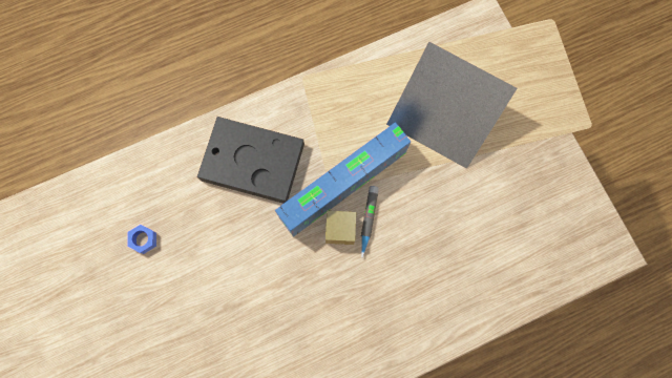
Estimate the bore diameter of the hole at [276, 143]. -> 1.4 centimetres.
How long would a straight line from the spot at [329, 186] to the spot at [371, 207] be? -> 8.9 centimetres.
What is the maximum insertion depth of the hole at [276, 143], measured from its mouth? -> 0.4 centimetres.
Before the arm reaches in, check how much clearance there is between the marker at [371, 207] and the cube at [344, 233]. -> 1.0 centimetres.
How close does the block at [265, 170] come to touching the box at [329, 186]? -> 1.0 centimetres.
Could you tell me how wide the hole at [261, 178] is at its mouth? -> 3.3 centimetres.
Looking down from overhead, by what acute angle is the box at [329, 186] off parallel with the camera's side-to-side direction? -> 37 degrees.
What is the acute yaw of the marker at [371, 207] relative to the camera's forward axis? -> 7 degrees.
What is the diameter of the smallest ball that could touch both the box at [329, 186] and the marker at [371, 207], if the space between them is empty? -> 0.9 centimetres.
